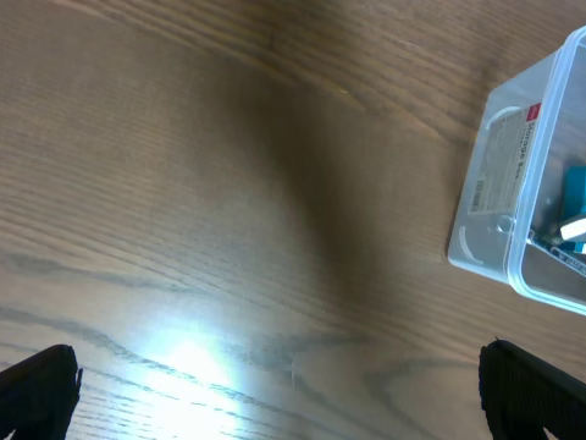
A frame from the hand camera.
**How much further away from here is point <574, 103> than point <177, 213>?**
2.3 in

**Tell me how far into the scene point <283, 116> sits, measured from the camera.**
12.9 in

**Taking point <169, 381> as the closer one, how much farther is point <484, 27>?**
1.9 in

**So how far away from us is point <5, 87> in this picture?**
11.5 in

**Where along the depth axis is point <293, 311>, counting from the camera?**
13.0 in

